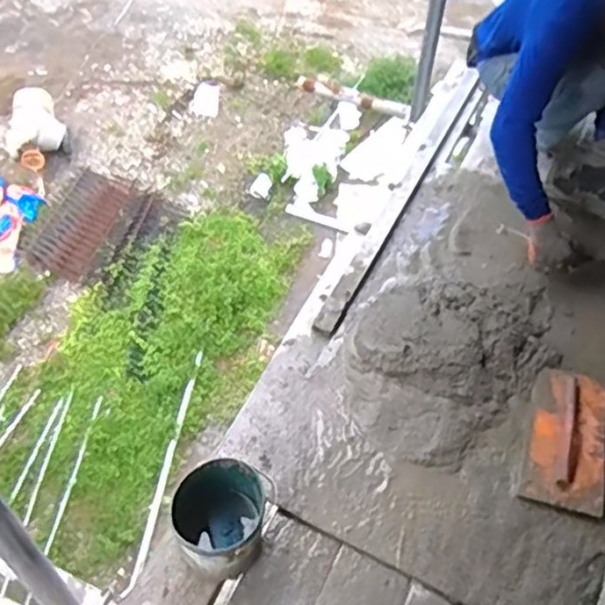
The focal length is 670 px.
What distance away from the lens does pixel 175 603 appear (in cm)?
129.6

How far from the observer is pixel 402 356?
1.565 metres

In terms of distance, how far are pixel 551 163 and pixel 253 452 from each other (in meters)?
1.308

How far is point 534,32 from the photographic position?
1634 mm

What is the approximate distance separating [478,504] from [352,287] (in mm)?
638

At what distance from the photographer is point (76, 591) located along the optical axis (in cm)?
138.7

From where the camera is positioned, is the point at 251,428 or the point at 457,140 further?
the point at 457,140

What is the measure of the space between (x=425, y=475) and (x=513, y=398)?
291 mm

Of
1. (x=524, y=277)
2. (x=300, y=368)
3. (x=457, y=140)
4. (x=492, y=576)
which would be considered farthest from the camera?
(x=457, y=140)

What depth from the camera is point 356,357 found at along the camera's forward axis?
1605 mm

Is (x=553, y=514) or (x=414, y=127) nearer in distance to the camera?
(x=553, y=514)

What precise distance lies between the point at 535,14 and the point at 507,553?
130.5 centimetres

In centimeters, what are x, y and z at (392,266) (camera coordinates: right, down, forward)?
(24.8, -9.9, 182.8)

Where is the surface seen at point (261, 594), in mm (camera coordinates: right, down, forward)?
(-82, 577, 1323)

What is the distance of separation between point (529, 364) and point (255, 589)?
806 mm

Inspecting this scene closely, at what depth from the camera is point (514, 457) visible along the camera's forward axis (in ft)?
4.855

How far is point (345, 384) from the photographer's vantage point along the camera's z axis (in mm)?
1592

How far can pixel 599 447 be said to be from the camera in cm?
146.4

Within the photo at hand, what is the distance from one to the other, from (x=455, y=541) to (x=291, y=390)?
49.1 cm

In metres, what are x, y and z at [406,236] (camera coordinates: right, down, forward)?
(0.295, -0.188, 1.899)

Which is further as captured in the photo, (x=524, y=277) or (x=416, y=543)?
(x=524, y=277)

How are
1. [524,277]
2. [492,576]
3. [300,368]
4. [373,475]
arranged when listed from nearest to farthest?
1. [492,576]
2. [373,475]
3. [300,368]
4. [524,277]

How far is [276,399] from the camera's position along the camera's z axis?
1571 millimetres
